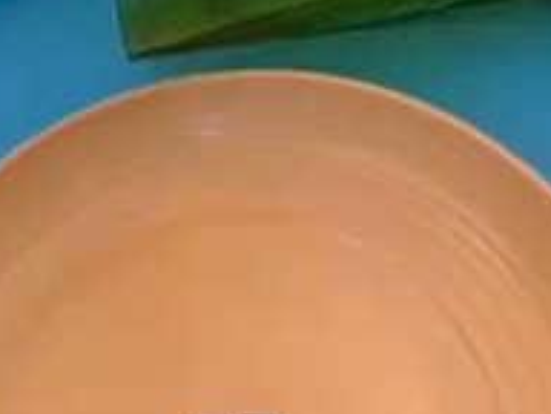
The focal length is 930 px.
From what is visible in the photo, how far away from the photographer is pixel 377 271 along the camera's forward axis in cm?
30.9

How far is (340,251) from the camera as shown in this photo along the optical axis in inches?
12.38

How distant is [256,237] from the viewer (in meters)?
0.322

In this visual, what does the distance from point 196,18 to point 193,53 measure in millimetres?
35

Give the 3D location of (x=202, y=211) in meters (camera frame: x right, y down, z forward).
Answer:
(-0.027, 0.002, 0.329)

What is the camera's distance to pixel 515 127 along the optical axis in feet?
1.077

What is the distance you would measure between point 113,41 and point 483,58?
0.139 metres

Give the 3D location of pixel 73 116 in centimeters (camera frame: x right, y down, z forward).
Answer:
(-7.3, -3.2, 33.0)

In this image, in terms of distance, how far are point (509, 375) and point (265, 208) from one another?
0.321 feet

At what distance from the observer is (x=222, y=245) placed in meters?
0.324

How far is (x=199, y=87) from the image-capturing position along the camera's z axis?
33.2 cm

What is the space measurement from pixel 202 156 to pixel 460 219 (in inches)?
3.63

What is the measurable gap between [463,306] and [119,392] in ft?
0.378

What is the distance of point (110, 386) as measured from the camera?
0.310 metres

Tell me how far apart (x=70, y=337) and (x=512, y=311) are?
0.479 feet

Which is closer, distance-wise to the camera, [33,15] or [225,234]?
[225,234]

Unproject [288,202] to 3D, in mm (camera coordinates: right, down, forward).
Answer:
(3, -1, 324)

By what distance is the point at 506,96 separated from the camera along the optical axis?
0.335 m

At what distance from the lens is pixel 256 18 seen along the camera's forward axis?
33.0 cm
